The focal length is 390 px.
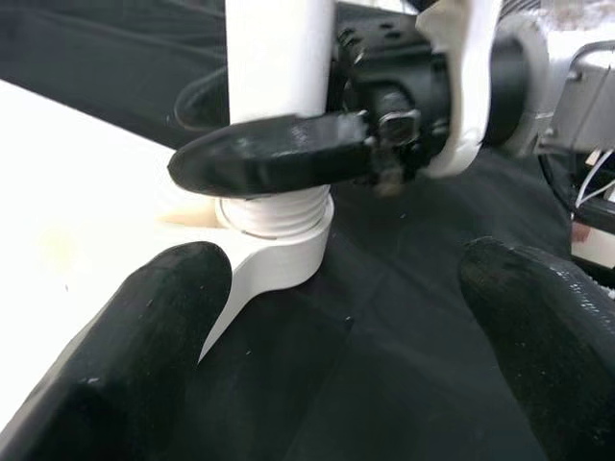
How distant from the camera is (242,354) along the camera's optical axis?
181 millimetres

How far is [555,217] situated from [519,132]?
0.135 meters

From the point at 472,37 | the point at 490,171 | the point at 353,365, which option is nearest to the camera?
the point at 472,37

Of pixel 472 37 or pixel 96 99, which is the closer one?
pixel 472 37

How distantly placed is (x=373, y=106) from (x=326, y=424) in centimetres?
12.7

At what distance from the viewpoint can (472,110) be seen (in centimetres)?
13.5

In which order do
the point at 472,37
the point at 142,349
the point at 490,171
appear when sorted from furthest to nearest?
the point at 490,171
the point at 472,37
the point at 142,349

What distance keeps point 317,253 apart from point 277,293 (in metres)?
0.030

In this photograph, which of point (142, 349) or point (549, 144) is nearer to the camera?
point (142, 349)

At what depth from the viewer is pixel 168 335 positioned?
67 millimetres

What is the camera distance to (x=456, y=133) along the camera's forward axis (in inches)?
5.48

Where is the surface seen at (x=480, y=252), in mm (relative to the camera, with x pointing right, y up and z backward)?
(39, -5, -89)

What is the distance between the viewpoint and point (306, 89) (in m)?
0.137

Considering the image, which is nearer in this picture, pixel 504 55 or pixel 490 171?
pixel 504 55

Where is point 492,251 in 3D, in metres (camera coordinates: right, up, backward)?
(0.039, -0.005, -0.085)

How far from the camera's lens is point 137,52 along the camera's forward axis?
0.359 meters

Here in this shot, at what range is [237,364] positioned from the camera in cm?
17.7

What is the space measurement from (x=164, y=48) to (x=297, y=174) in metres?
0.316

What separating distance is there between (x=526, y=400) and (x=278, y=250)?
128 mm

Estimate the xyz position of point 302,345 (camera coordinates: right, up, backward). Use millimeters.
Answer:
(-4, -55, -185)

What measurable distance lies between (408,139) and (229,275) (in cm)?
7.6

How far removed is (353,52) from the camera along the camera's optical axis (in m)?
0.138

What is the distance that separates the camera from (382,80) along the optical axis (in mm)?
132
